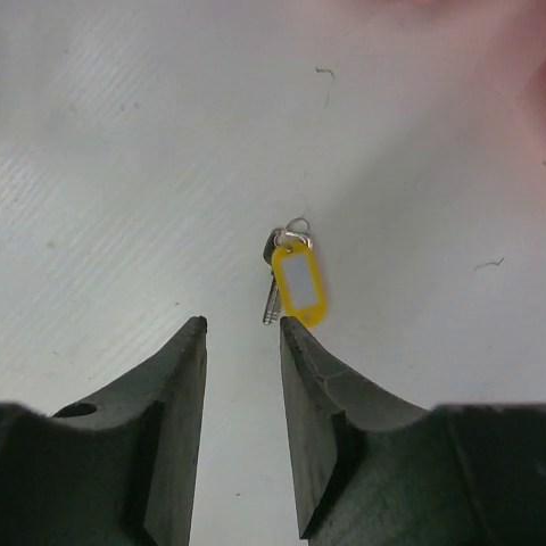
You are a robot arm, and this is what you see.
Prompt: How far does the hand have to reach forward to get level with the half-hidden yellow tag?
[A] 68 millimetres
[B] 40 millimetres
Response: A

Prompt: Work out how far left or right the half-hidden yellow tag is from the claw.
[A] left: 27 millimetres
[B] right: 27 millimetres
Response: B

